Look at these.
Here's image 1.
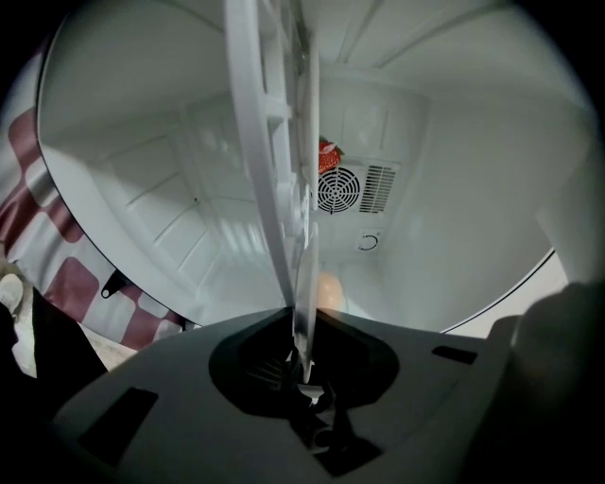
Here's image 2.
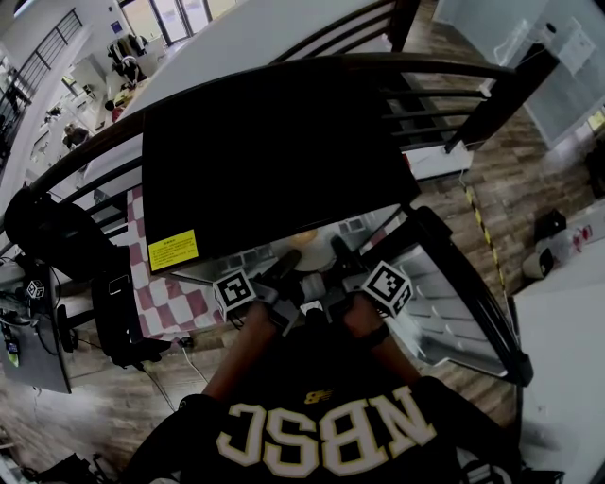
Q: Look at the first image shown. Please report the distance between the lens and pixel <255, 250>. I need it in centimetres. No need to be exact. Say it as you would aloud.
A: thirty-five centimetres
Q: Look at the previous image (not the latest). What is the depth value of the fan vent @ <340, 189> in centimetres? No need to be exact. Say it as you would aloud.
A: twenty-one centimetres
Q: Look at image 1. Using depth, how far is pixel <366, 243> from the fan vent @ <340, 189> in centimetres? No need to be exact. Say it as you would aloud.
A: fifteen centimetres
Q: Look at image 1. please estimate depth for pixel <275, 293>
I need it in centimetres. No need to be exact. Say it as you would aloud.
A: twenty-eight centimetres
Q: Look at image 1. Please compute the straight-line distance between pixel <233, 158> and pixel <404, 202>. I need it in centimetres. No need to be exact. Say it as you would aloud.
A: thirty centimetres
